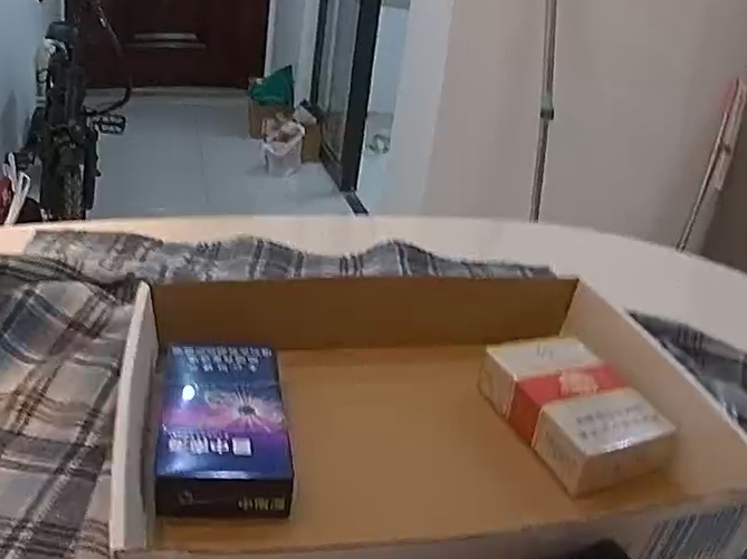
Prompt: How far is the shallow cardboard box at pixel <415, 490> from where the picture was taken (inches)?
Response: About 10.8 in from the camera.

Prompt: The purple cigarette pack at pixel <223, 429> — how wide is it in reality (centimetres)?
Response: Roughly 5.1 cm.

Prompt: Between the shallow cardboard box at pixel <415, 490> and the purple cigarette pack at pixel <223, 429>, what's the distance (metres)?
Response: ~0.082 m

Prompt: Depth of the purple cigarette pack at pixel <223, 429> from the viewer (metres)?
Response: Its depth is about 0.265 m.

